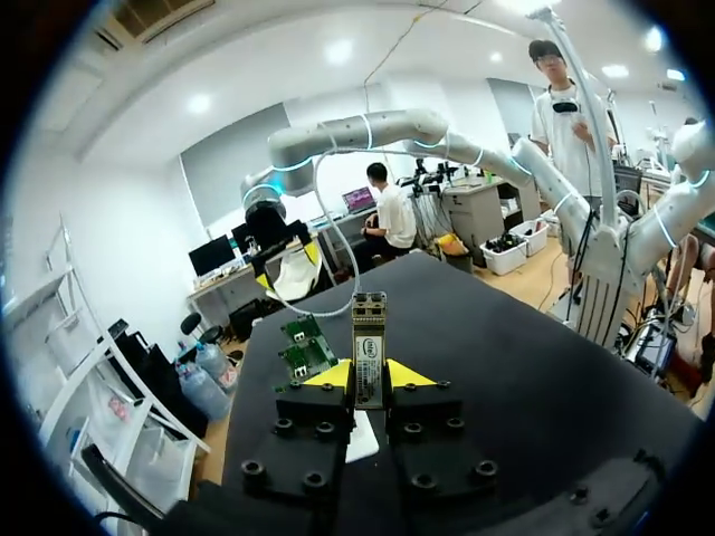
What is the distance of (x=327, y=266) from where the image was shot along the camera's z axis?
254.6 centimetres

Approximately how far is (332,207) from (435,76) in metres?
2.636

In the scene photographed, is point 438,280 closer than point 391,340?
No

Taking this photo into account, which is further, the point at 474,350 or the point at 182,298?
the point at 182,298

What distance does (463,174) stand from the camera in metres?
2.812

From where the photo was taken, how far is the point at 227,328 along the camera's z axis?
2.853 metres

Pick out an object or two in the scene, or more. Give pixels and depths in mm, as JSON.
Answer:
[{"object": "module", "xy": [369, 336], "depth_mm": 107}]

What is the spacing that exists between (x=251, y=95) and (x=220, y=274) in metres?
2.150

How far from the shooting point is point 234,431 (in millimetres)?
341

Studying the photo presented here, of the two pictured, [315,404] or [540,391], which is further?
[540,391]

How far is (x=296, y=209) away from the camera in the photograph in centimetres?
278.8

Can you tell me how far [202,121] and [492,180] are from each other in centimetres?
322.8

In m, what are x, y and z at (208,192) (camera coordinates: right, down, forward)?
(-2.264, -1.138, 2.623)

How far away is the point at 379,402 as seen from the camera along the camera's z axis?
3.97 inches

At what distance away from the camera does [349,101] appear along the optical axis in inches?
102.85

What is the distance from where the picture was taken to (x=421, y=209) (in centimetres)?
270.6

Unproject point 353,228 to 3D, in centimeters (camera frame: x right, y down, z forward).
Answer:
(-18.8, -56.6, 294.2)

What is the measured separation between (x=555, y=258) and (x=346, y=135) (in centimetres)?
218.9
